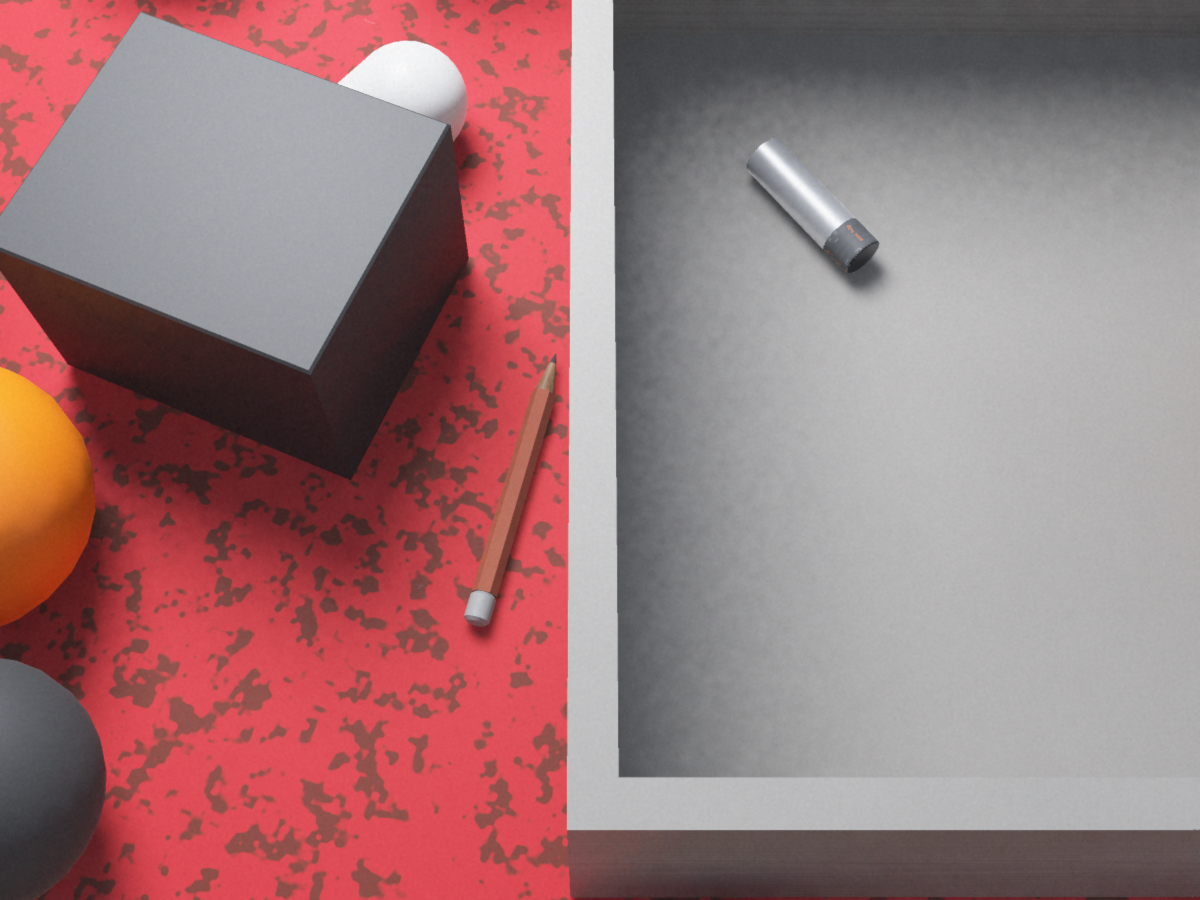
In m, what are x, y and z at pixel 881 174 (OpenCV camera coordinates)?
(0.094, -0.092, 0.486)

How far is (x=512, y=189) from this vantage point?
0.48m

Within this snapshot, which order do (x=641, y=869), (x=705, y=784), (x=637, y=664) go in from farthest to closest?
(x=637, y=664) → (x=641, y=869) → (x=705, y=784)

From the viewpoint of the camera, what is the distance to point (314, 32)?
510 mm

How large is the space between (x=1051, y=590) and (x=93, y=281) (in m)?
0.28

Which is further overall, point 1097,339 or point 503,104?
point 503,104

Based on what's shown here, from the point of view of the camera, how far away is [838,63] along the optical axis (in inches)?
19.83

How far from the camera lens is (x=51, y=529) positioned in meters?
0.39

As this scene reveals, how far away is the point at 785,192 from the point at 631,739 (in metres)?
0.18

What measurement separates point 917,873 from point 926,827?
0.229 feet

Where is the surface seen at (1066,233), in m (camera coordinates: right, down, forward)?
(0.153, -0.071, 0.478)

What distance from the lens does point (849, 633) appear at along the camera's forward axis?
0.42m

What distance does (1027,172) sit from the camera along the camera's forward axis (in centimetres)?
48.7

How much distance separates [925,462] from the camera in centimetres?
44.5

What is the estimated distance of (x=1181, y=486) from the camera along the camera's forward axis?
1.452 ft

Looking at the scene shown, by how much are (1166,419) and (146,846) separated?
1.075ft

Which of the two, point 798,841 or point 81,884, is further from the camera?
point 81,884
